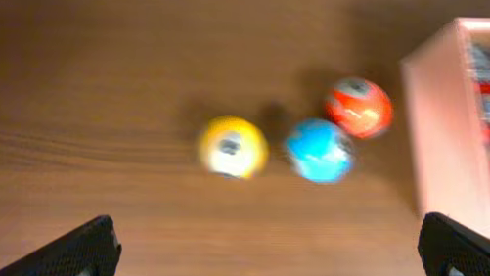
Input: If you push the orange ball at pixel column 359, row 107 sideways from its left side, as seen from the camera, does it move away from the gripper or toward the gripper?
(A) away from the gripper (B) toward the gripper
Output: (A)
Input: Hooking the blue ball at pixel column 320, row 151 and towing it rightward across the picture would take it which way, toward the centre or away from the centre?
(A) away from the centre (B) toward the centre
Output: (A)
Input: To tow the orange ball at pixel column 359, row 107 toward the nearer side edge of the picture, do you pull it left?
(A) yes (B) no
Output: (B)
